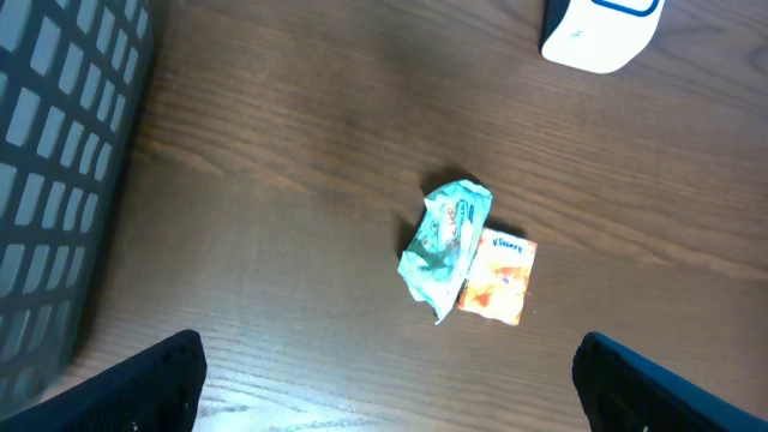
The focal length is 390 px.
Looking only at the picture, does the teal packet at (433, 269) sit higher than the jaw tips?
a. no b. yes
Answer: b.
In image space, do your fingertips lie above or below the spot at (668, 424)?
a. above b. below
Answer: a.
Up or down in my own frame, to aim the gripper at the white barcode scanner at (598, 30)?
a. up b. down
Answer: a.
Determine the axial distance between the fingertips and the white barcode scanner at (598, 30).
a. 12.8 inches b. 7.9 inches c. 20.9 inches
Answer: a.
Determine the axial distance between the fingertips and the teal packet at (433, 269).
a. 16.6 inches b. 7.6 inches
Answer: b.
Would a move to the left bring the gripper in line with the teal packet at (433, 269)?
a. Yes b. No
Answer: b.
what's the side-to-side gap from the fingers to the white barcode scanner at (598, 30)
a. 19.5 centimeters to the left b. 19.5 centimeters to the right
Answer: b.
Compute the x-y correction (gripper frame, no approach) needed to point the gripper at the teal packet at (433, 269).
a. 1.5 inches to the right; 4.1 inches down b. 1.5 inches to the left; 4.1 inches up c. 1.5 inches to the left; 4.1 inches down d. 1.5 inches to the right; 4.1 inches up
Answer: a.
